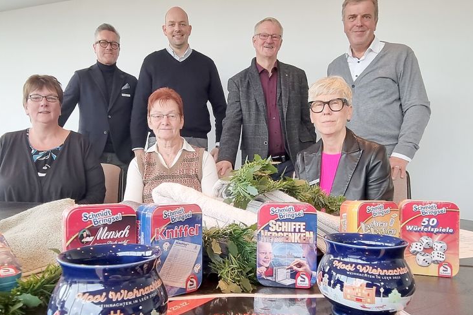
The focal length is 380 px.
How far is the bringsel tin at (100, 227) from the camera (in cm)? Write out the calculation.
Edges: (63, 228), (136, 223)
True size ≈ 11.8 cm
Apparent size = √((136 - 63)² + (228 - 223)²) = 73 px
Depth = focal length × true size / apparent size = 380 × 11.8 / 73 = 61.4 cm
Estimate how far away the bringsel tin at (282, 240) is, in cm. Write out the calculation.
Edges: (286, 202), (286, 287)
True size ≈ 15.1 cm
Apparent size = 287 - 202 = 85 px
Depth = focal length × true size / apparent size = 380 × 15.1 / 85 = 67.5 cm
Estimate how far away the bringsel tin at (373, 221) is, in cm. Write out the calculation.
Edges: (339, 214), (399, 219)
True size ≈ 11.7 cm
Apparent size = √((399 - 339)² + (219 - 214)²) = 60 px
Depth = focal length × true size / apparent size = 380 × 11.7 / 60 = 74.1 cm
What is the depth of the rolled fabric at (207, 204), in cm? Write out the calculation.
Edges: (154, 188), (250, 225)
True size ≈ 23.2 cm
Apparent size = √((250 - 154)² + (225 - 188)²) = 103 px
Depth = focal length × true size / apparent size = 380 × 23.2 / 103 = 85.6 cm
